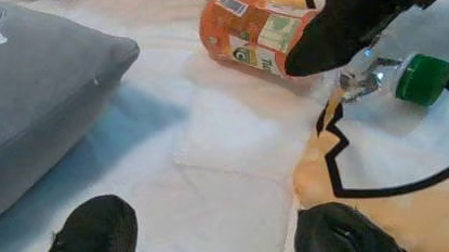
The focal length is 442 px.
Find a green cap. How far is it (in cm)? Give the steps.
Position in the image: (423, 80)
Edges: (404, 70), (442, 89)
Span in the image = √((442 - 404)² + (89 - 70)²) = 42 px
Actual span ≈ 2.7 cm
Distance = focal length × actual span / span in the image = 442 × 2.7 / 42 = 28.4 cm
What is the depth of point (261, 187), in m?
0.320
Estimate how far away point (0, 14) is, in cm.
29.5
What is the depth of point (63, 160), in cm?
37.0
